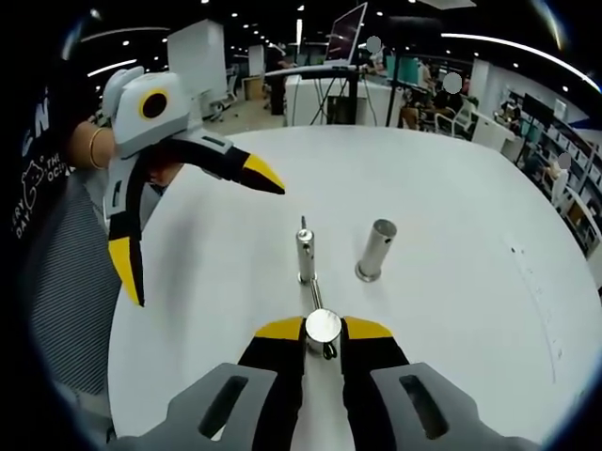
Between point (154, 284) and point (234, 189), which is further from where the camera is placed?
point (234, 189)

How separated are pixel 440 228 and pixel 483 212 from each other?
0.135 meters

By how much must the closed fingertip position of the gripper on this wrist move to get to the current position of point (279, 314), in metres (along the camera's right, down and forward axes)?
(-0.034, 0.013, 0.036)

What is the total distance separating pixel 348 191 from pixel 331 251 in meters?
0.112

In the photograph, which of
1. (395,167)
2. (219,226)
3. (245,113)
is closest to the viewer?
(219,226)

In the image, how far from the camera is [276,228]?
23.3cm

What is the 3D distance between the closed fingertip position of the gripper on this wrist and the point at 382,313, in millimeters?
70

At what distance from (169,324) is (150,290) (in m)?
0.056

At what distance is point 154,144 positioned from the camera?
0.126 metres

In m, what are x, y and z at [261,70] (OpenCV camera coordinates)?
(-1.225, -3.765, 3.494)

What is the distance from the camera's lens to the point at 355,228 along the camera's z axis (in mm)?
233

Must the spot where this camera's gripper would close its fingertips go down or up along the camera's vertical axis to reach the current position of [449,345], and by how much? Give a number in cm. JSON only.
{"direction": "down", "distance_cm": 4.8}

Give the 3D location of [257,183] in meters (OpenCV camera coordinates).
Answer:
(-0.052, -0.042, 0.176)

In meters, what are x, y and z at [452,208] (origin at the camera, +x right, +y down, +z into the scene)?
(0.226, -0.034, 0.264)

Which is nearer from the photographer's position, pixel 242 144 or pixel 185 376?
pixel 185 376

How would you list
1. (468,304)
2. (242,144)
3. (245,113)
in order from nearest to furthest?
(468,304) → (242,144) → (245,113)

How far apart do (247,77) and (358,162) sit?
5042mm

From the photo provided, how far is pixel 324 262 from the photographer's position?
200 millimetres

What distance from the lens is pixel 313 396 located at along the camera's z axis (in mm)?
112

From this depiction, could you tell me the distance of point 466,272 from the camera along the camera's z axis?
183mm

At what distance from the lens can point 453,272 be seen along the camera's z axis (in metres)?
0.185

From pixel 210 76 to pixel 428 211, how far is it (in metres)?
4.541

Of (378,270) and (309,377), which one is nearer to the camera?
(309,377)

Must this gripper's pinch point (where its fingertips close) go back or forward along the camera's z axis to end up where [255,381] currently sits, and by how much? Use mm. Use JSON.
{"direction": "back", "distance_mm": 78}

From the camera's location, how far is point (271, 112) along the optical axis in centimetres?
319.1

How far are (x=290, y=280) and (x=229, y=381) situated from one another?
0.462 ft

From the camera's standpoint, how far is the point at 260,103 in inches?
156.08
